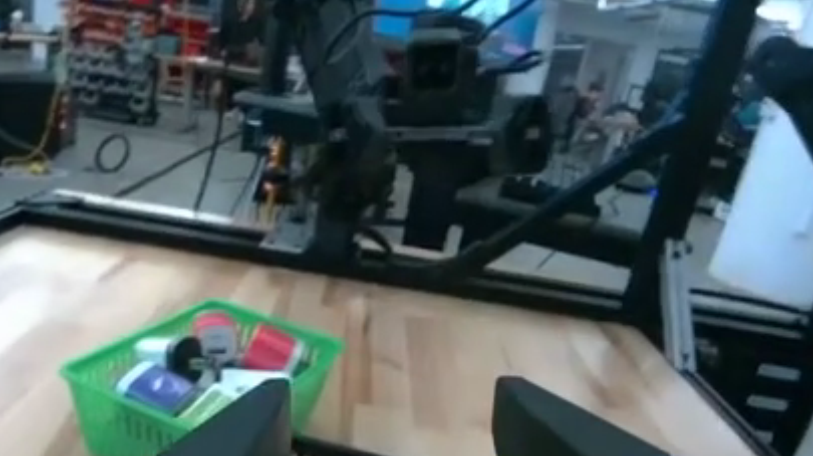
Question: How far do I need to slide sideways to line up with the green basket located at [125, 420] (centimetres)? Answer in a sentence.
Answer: Taken left-right from the claw, the green basket located at [125, 420] is located 12 cm left.

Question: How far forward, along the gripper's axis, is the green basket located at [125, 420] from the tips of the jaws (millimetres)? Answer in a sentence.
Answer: Counting only the direction the gripper points, the green basket located at [125, 420] is ahead of the jaw tips by 203 mm.

